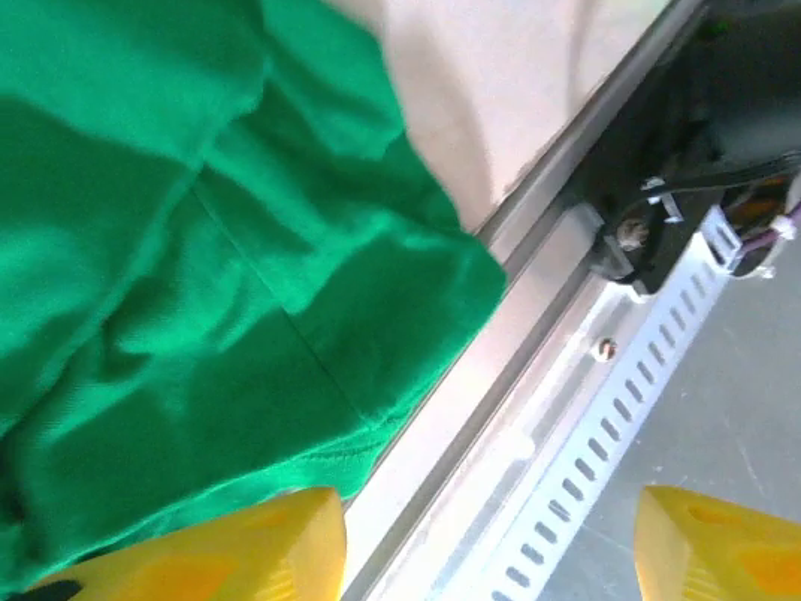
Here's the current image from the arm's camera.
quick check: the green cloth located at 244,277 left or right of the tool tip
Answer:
left
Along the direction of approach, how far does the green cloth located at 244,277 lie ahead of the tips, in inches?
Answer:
3.1
